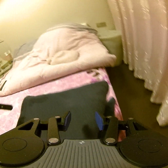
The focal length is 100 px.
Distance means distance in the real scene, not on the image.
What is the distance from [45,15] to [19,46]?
0.737m

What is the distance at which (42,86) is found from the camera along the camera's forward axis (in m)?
0.745

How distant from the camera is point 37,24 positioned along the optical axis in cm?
133.3

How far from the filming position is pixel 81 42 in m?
0.918

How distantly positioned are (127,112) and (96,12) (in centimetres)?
163.4

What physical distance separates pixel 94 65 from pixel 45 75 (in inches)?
15.45

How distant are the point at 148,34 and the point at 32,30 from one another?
1756 mm

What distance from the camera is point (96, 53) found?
710 millimetres

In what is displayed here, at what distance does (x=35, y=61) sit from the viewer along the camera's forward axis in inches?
36.16

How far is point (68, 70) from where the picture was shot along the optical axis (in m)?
0.700

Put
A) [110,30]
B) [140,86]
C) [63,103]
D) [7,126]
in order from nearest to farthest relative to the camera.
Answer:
[63,103], [7,126], [140,86], [110,30]

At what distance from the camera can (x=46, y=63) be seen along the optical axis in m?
0.850

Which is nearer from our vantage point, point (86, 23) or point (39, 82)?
point (39, 82)

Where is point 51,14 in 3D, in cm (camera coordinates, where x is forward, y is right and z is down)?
(127.6, -55.1, -121.3)

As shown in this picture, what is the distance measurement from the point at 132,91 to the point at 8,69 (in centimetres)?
228.8

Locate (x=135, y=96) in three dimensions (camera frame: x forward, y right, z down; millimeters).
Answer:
(991, 593, 135)

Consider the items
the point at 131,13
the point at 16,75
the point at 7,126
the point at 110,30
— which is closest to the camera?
the point at 7,126

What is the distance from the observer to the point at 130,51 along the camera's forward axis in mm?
1135

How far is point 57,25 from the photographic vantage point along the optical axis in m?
1.043

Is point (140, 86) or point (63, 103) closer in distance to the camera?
point (63, 103)

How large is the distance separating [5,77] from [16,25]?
42.54 inches

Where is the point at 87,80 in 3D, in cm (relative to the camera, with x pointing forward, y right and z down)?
(62.0, 2.0, -2.5)
